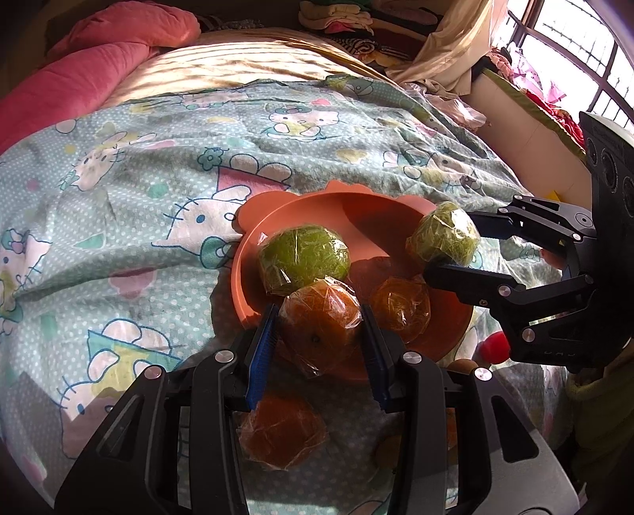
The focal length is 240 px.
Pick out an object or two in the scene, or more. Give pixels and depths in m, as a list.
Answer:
- orange plate (253, 285): 0.141 m

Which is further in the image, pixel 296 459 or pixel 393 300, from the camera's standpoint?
pixel 393 300

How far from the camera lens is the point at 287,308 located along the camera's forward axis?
0.349 ft

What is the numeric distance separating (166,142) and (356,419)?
26.8 cm

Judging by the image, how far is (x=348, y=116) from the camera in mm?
302

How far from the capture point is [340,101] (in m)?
0.335

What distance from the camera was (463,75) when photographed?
1.105 m

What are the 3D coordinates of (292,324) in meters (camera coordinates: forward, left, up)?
(0.103, 0.010, -0.031)

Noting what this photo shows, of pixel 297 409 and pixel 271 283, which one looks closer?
pixel 297 409

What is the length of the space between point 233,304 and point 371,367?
78 mm

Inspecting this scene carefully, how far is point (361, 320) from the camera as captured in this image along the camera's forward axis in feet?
0.348

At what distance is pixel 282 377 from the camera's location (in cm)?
11.7

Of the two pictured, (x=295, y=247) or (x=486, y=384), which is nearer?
(x=486, y=384)

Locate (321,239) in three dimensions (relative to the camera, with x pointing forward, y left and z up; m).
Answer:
(0.138, -0.003, 0.008)

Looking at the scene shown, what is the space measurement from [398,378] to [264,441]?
2.31 inches

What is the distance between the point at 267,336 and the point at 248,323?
0.030m

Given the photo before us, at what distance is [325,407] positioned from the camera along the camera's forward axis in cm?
11.1

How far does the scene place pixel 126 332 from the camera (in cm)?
10.8
